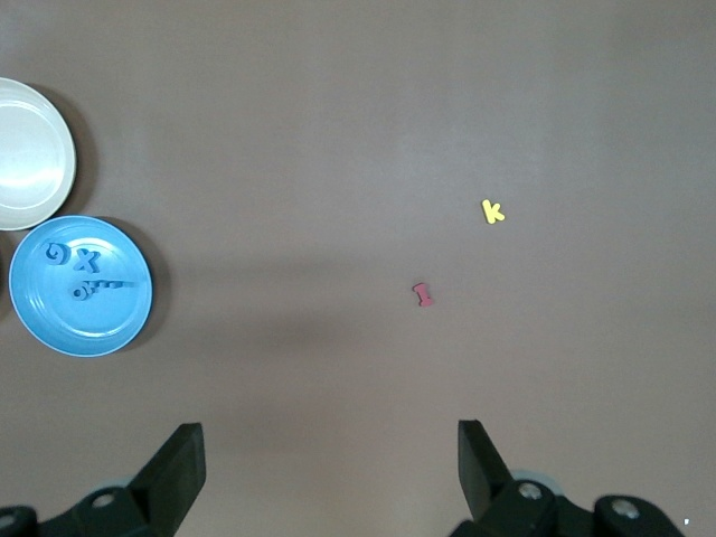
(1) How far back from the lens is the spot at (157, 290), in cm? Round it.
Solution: 62
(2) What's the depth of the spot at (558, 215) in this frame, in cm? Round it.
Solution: 59
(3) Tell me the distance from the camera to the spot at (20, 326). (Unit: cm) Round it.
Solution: 63
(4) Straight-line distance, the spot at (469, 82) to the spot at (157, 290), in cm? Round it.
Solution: 52
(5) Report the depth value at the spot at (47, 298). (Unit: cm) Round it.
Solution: 61
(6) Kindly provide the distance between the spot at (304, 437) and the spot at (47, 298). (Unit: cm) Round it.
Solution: 42
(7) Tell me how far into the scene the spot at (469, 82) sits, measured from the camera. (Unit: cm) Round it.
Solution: 57
